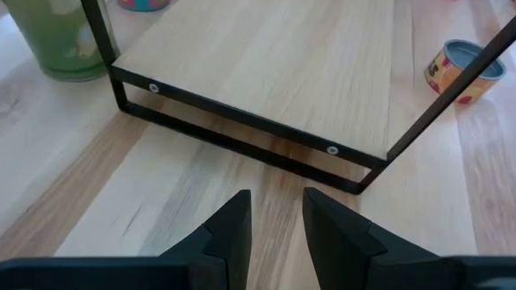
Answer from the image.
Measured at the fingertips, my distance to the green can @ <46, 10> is 8.6in.
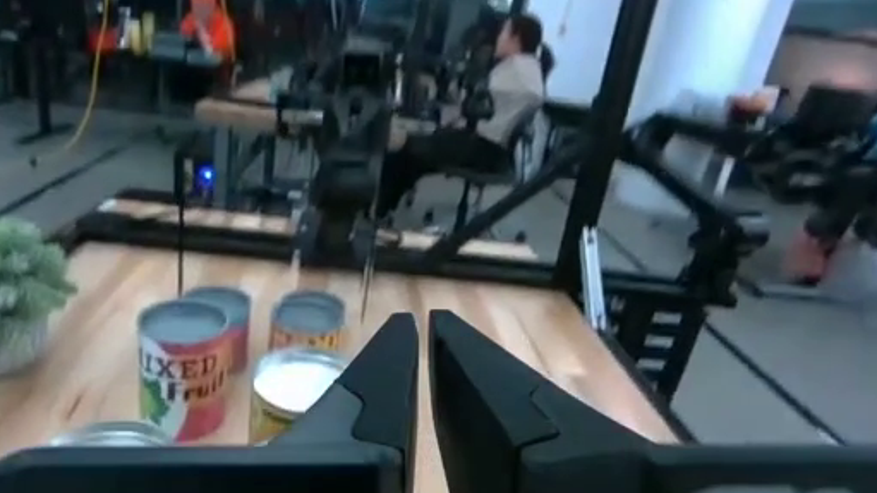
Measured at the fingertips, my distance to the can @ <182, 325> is 13.2in.
